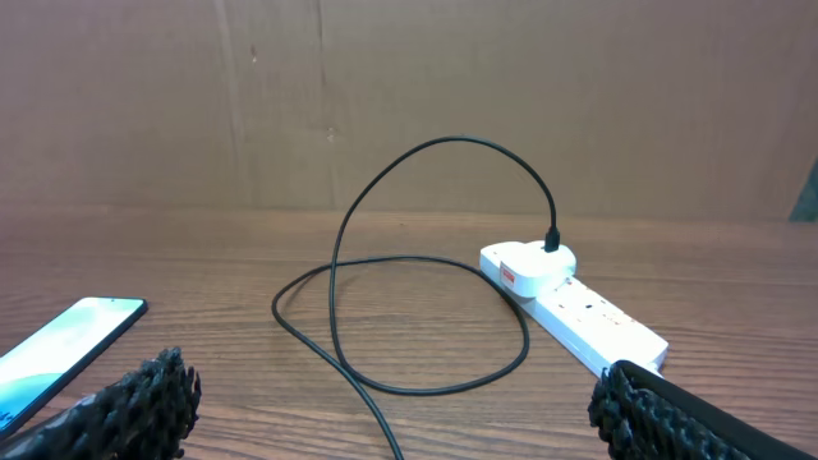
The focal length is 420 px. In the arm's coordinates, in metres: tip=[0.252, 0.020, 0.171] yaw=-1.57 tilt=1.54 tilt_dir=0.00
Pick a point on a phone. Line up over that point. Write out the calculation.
Phone: pixel (41, 364)
Where the gripper would land: below the picture
Error right in the picture ≈ -0.307 m
Error up in the picture ≈ 0.185 m
Picture right, in the arm's axes = (cos(yaw), sin(yaw)) = (cos(-1.57), sin(-1.57)) = (0.001, -1.000)
Picture up, in the arm's axes = (-sin(yaw), cos(yaw)) = (1.000, 0.001)
Move = error right * picture right + error up * picture up = -0.307 * (0.001, -1.000) + 0.185 * (1.000, 0.001) = (0.185, 0.307) m
New position = tip + move = (0.252, 0.020) + (0.185, 0.307) = (0.437, 0.327) m
Distance to move = sqrt(0.185^2 + 0.307^2) = 0.358 m
Lined up already (within 0.02 m)? 0.358 >= 0.02, so no
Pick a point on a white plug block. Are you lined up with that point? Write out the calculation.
White plug block: pixel (601, 334)
Where the gripper would land: below the picture
Error right in the picture ≈ 0.157 m
Error up in the picture ≈ 0.195 m
Picture right, in the arm's axes = (cos(yaw), sin(yaw)) = (cos(-1.57), sin(-1.57)) = (0.001, -1.000)
Picture up, in the arm's axes = (-sin(yaw), cos(yaw)) = (1.000, 0.001)
Move = error right * picture right + error up * picture up = 0.157 * (0.001, -1.000) + 0.195 * (1.000, 0.001) = (0.195, -0.157) m
New position = tip + move = (0.252, 0.020) + (0.195, -0.157) = (0.447, -0.137) m
Distance to move = sqrt(0.195^2 + (-0.157)^2) = 0.250 m
Lined up (within 0.02 m)? 0.250 >= 0.02, so no
